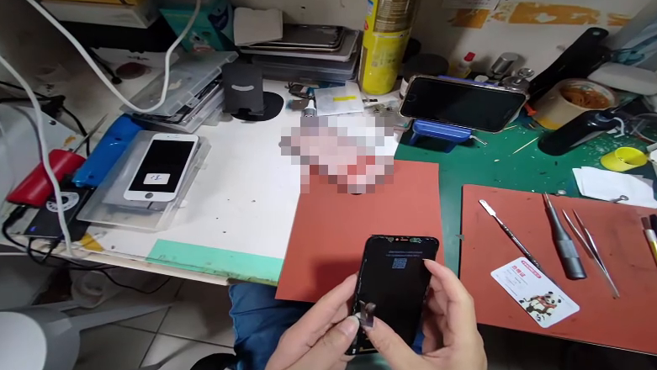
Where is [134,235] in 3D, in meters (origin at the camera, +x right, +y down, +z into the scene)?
(-0.253, 0.088, 0.348)

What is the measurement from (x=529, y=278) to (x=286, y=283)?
28.4 cm

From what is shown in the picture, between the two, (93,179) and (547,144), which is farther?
(547,144)

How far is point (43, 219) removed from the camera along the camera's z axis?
0.325 meters

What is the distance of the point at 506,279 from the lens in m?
0.306

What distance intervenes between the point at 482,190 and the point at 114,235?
498 millimetres

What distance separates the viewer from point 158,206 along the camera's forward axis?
0.356 metres

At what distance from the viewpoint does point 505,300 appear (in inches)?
11.57

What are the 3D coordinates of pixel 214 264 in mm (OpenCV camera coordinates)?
(-140, 130, 326)

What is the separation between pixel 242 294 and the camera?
20.38 inches

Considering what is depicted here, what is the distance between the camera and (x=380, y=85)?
450 mm

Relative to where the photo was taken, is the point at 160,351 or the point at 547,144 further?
the point at 160,351

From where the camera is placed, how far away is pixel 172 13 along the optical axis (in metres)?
0.423

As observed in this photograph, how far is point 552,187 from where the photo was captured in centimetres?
37.5

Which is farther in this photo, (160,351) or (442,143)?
(160,351)

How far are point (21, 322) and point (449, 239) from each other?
0.932m

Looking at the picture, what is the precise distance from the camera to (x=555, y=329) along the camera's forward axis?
0.920ft

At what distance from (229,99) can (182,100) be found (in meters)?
0.069

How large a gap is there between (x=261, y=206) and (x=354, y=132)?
19.5 centimetres

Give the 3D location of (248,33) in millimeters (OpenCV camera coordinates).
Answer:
(-126, -317, 436)

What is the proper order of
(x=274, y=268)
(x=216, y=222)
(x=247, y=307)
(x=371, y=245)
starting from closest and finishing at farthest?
(x=371, y=245) → (x=274, y=268) → (x=216, y=222) → (x=247, y=307)

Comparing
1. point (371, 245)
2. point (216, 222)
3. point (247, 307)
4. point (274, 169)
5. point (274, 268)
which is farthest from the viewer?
point (247, 307)

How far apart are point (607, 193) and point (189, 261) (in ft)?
1.843
